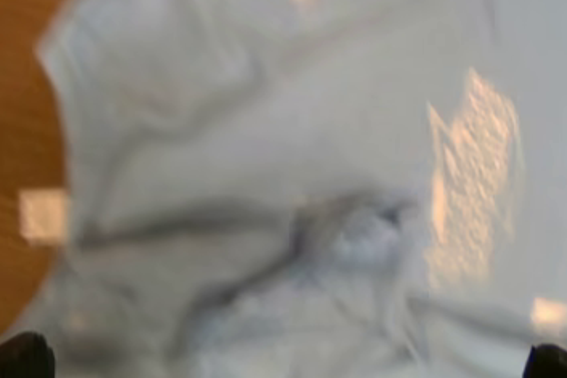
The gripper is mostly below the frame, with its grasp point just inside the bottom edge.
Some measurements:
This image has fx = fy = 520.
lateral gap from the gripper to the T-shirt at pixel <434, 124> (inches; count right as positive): 3
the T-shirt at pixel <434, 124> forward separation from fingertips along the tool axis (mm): 221
